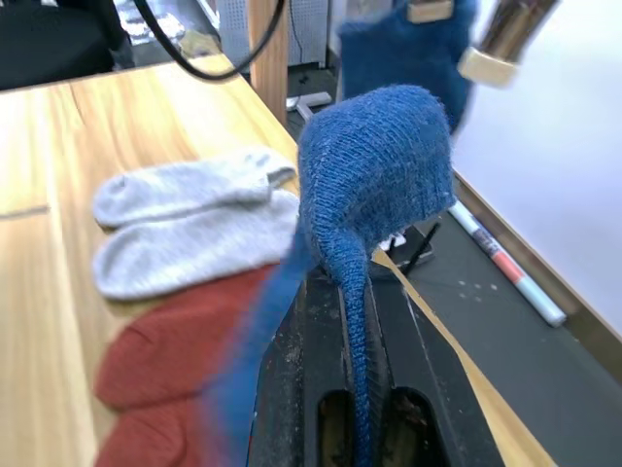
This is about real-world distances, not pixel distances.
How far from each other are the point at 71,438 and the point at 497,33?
313mm

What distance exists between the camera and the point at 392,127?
3.75 inches

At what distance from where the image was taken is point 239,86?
0.499 m

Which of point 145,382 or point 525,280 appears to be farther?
point 525,280

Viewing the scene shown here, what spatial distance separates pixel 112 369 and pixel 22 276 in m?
0.127

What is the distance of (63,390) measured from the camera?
247mm

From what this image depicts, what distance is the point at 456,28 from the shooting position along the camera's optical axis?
0.196 metres

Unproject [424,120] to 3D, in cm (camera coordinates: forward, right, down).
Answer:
(9.9, 3.0, -2.9)

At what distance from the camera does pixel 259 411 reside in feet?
0.192

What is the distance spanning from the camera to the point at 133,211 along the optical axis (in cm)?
33.2

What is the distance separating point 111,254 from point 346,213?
266mm

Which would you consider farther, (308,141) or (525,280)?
(525,280)

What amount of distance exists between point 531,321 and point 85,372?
1.140 meters

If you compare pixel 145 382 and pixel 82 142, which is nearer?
pixel 145 382

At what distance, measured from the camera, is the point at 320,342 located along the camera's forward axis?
6.5 cm

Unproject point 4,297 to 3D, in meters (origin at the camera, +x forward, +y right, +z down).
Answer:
(0.286, -0.234, 0.050)

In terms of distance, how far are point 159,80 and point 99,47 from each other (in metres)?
0.728

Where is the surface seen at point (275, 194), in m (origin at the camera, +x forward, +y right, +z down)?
(0.360, -0.034, -0.035)

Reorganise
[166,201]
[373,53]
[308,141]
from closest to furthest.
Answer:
[308,141]
[373,53]
[166,201]

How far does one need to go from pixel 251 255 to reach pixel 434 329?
0.251 meters

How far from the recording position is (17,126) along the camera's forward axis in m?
0.420

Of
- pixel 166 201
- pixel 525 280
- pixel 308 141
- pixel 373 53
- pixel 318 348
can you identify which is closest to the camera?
pixel 318 348

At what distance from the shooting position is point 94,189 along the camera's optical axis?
14.31 inches
